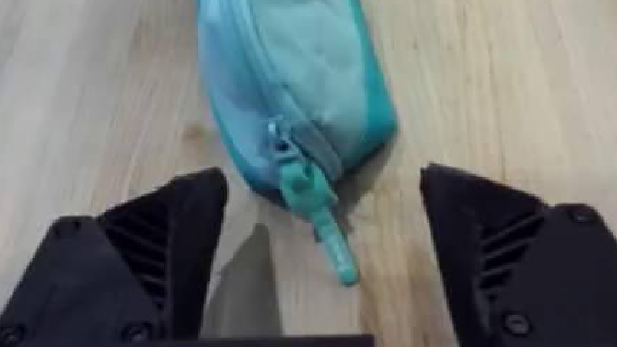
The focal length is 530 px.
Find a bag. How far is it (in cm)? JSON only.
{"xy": [302, 107], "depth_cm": 18.8}
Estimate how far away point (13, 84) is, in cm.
33.0
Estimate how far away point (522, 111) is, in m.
0.235
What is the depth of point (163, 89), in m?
0.297
